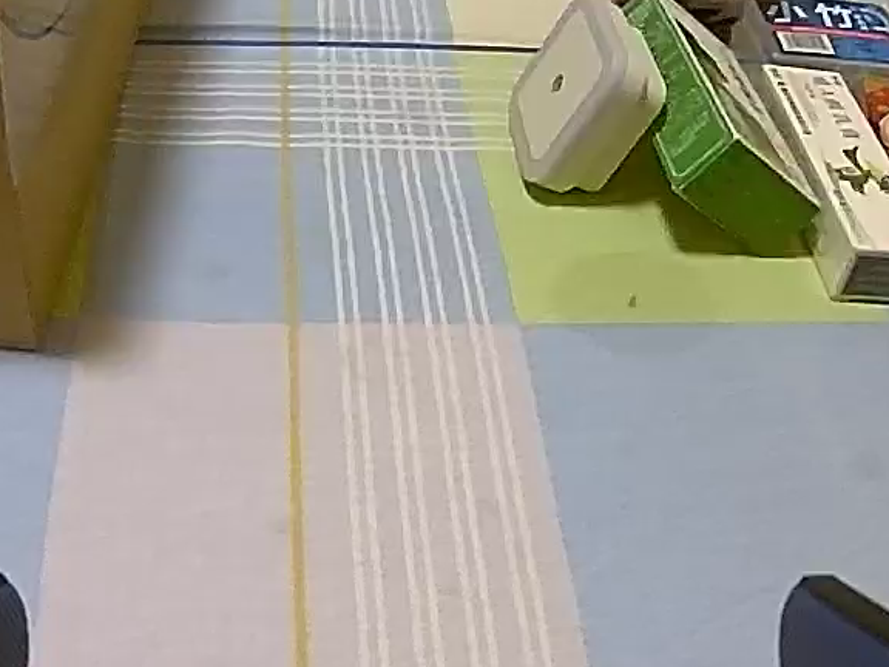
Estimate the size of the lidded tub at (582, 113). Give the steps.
True size ~ 7.2 cm
Opposite edges: (528, 188), (634, 29)
Apparent size = sqrt((634 - 528)**2 + (188 - 29)**2) = 191 px
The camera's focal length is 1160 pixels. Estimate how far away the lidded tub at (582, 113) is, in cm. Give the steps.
Depth = focal length * true size / apparent size = 1160 * 7.2 / 191 = 43.7 cm
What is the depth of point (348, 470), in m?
0.338
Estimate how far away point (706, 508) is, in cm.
34.2
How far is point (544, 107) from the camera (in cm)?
44.0
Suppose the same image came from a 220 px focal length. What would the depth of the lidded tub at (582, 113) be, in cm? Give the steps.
Depth = focal length * true size / apparent size = 220 * 7.2 / 191 = 8.3 cm
